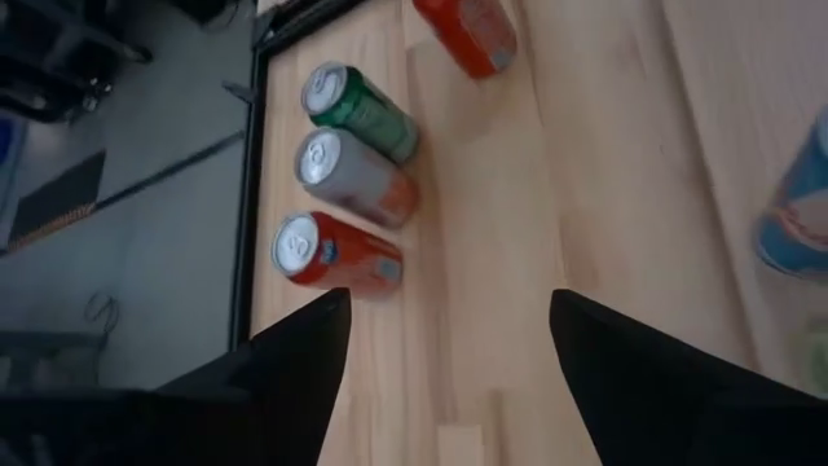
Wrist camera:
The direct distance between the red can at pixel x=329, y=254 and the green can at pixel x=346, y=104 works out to 134 mm.
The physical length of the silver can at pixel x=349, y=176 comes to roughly 126 mm.
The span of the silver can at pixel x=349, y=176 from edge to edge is 57 mm.
